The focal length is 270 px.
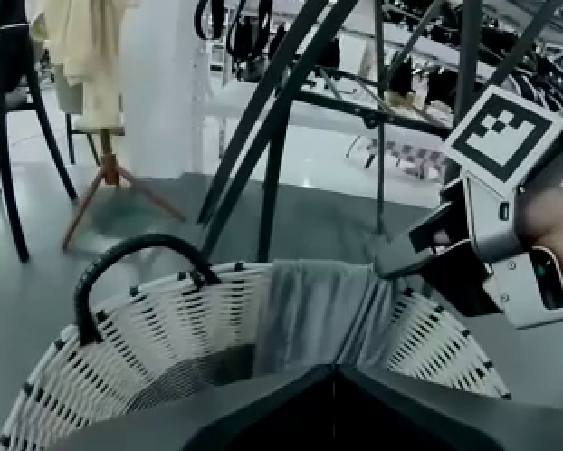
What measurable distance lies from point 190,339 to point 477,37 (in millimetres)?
504

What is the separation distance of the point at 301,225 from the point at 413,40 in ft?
2.31

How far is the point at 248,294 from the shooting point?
275 mm

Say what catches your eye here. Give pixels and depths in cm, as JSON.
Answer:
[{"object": "weave", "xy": [142, 345], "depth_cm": 24.5}, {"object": "garment", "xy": [312, 317], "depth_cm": 27.2}]

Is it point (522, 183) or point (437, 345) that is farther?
point (437, 345)

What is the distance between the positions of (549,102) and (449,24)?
64.5 centimetres

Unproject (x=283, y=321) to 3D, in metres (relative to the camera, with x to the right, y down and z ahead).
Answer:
(0.000, 0.099, 0.275)

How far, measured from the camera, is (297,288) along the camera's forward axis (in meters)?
0.27

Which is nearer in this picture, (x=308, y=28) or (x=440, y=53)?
(x=308, y=28)

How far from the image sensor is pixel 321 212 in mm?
1102

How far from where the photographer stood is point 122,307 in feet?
0.70

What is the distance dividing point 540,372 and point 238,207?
3.965 ft

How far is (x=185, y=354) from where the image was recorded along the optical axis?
294 millimetres

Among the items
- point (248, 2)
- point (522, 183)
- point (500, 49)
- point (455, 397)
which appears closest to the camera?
point (455, 397)

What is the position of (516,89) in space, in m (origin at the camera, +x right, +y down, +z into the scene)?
(0.979, -0.601, 0.842)

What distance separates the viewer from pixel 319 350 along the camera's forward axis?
27.1cm

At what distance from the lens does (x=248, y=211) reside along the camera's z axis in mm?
1039

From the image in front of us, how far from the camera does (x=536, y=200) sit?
131 millimetres
